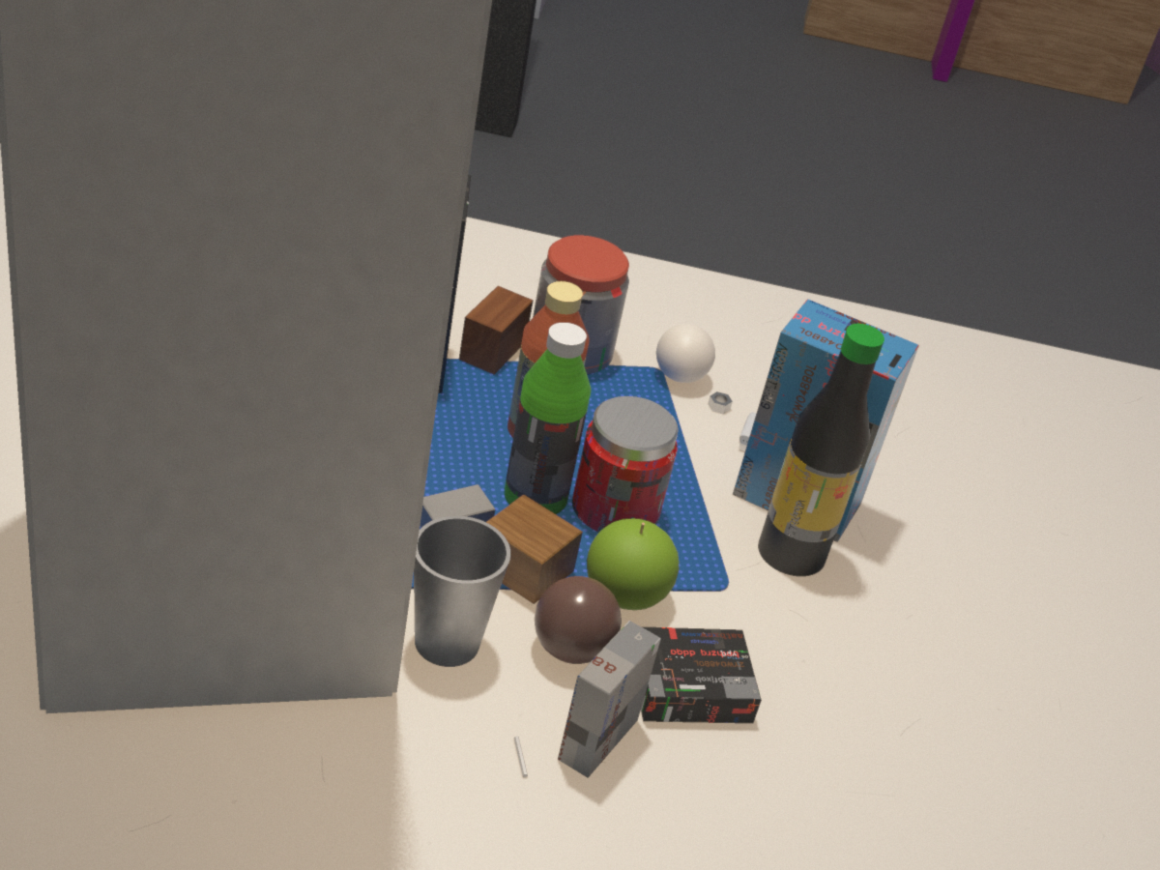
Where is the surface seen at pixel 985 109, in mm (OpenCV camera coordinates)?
(1041, -835, 4074)

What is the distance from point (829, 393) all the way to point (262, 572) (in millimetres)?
468

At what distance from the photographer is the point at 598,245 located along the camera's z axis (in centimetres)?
148.5

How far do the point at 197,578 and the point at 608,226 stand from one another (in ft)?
7.706

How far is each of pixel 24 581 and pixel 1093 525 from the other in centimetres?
93.2

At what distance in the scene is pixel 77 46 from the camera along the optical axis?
2.622 feet

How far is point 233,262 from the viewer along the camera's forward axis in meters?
0.899

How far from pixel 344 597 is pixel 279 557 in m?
0.061

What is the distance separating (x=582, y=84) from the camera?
12.492 ft

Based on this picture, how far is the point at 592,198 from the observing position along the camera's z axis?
3394mm

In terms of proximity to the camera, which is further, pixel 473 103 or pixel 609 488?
pixel 609 488

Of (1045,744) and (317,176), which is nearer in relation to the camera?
(317,176)

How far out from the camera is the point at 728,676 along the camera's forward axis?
1.200 metres

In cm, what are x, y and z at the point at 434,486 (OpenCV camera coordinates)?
(-12.4, 4.4, 135.2)

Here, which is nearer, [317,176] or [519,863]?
[317,176]

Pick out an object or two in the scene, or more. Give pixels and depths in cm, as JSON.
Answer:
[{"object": "cup", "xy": [454, 602], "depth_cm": 114.4}, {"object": "box", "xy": [701, 678], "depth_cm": 119.4}]

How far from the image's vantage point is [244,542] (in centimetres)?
103.7

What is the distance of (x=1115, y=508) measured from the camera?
1490 millimetres
